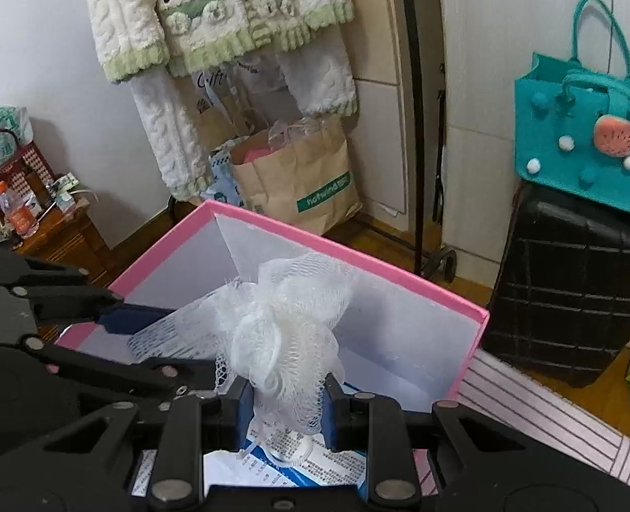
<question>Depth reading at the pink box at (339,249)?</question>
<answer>21.4 centimeters.</answer>
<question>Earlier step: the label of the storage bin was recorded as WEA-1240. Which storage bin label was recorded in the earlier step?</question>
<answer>WEA-1240</answer>
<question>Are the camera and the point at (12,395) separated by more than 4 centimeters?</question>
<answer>Yep.</answer>
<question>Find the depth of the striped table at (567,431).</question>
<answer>21.0 centimeters.</answer>
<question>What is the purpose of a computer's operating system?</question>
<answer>An operating system manages the computer's hardware and provides services to the programs that run on it.</answer>
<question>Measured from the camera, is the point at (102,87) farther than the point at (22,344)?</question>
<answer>Yep.</answer>
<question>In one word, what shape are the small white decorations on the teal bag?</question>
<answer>Round</answer>
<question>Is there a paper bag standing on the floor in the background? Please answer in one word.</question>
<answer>Yes</answer>
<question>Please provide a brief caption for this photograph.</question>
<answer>Gripper holding white mesh over a box</answer>
